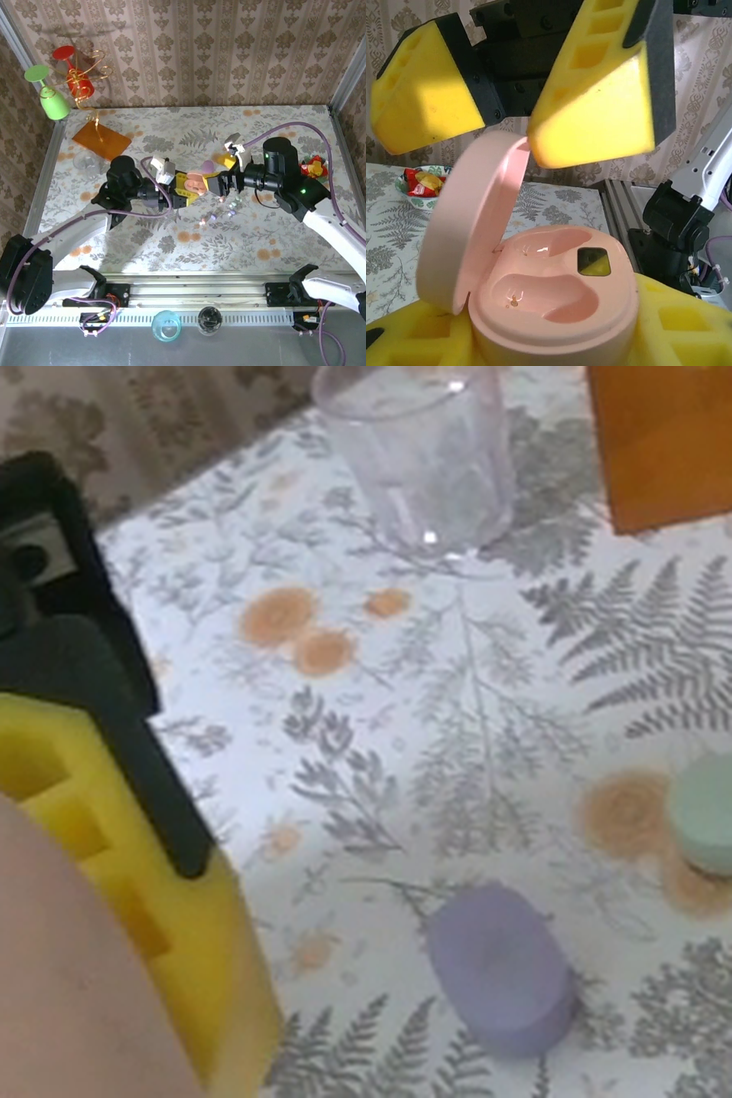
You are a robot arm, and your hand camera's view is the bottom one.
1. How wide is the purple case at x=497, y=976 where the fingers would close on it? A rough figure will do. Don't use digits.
Four centimetres.
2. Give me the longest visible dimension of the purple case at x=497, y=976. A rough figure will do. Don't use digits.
Six centimetres.
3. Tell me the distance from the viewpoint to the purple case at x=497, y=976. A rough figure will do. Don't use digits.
Forty-two centimetres.
